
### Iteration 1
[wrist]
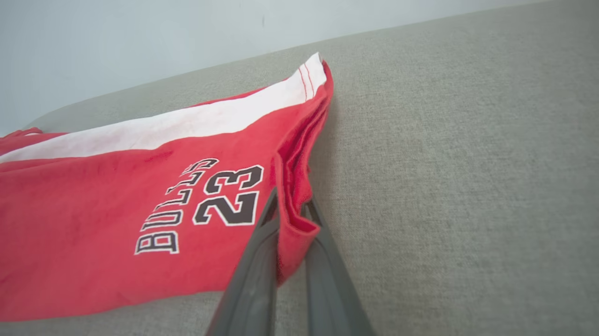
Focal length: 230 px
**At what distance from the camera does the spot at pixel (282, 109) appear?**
about 17.7 cm

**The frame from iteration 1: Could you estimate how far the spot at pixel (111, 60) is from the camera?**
about 51.4 cm

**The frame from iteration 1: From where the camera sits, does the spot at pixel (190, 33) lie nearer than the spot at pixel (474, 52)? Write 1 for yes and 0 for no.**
0


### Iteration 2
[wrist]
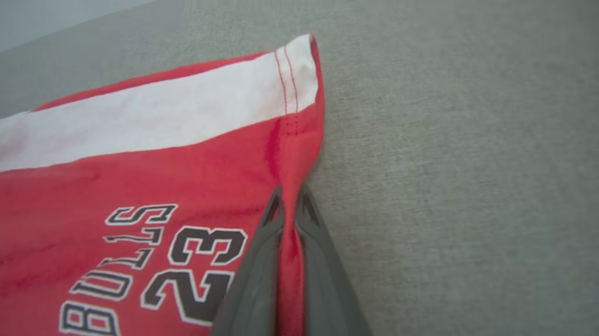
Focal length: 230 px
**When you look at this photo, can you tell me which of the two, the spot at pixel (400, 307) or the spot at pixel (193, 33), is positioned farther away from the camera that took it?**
the spot at pixel (193, 33)


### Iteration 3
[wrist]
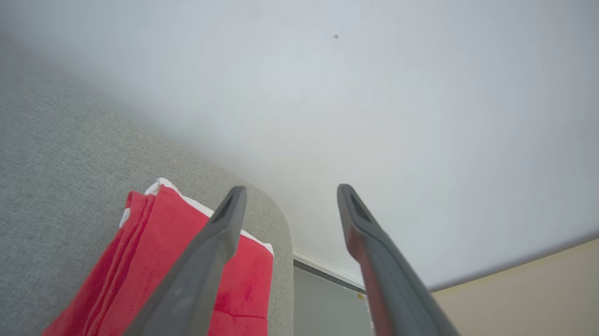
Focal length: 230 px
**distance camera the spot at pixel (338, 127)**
about 39.4 cm

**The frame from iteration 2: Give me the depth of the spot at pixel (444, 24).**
about 14.4 cm

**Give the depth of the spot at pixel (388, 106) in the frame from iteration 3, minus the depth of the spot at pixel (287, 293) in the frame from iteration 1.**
25.2 cm

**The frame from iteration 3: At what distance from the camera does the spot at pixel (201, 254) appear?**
about 7.1 cm

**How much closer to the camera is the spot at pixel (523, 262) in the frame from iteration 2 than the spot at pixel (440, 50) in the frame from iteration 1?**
12.0 cm

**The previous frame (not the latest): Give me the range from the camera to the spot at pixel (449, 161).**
about 10.5 cm

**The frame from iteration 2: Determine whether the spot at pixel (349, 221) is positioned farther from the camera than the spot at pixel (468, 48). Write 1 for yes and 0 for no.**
0

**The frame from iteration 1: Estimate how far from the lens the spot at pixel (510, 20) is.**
about 21.2 cm

